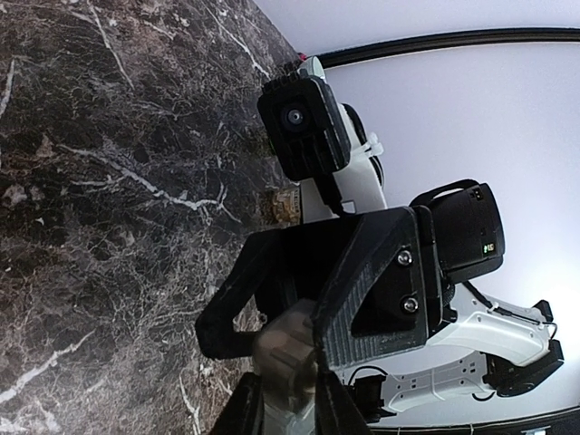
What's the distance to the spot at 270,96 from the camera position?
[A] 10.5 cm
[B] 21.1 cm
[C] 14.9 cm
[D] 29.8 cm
C
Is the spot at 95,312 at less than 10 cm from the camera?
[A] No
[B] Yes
A
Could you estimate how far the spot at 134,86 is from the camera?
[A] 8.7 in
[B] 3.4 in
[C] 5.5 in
A
